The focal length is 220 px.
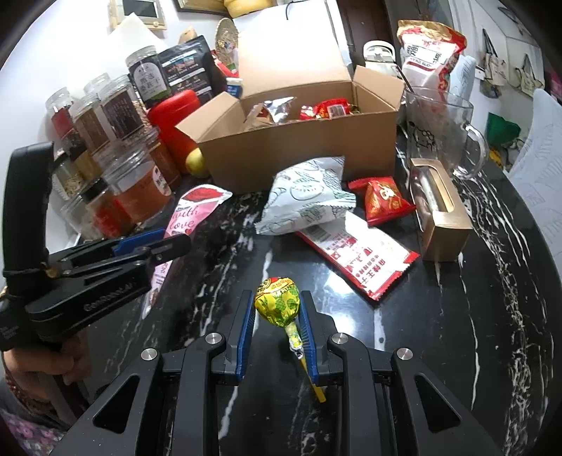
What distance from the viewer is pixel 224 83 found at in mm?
376

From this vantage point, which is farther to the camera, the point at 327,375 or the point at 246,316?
the point at 246,316

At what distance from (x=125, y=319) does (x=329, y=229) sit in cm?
24.4

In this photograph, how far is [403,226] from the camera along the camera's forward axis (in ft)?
0.61

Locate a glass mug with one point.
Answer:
[442, 129]

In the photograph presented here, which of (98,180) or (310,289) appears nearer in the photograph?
(310,289)

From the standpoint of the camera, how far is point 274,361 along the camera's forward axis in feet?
0.46

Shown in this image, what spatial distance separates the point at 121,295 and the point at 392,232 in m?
0.22

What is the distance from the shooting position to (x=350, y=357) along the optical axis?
0.07 meters

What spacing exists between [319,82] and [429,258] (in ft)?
1.25

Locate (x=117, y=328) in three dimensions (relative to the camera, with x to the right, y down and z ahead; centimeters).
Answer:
(-18.5, 10.3, 18.5)

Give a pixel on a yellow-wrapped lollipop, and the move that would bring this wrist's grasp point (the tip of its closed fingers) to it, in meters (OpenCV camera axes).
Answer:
(276, 302), offset (-0.001, -0.004, -0.021)

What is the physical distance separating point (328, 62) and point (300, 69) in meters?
0.06

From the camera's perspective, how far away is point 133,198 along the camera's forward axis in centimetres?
25.8

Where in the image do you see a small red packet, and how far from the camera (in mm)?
(383,199), 179 mm

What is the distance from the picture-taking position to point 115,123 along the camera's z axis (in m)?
0.23

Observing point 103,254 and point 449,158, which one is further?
point 449,158

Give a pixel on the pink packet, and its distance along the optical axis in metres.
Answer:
[191,213], 0.193 metres

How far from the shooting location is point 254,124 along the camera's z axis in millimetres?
308

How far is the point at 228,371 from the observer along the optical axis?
0.07 m

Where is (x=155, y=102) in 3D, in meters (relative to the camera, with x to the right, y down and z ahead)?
(-0.207, -0.235, 0.271)

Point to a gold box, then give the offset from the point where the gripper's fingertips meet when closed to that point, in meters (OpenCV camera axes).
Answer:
(439, 210), offset (0.133, -0.060, 0.011)

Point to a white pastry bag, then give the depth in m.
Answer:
(305, 199), 0.176 m
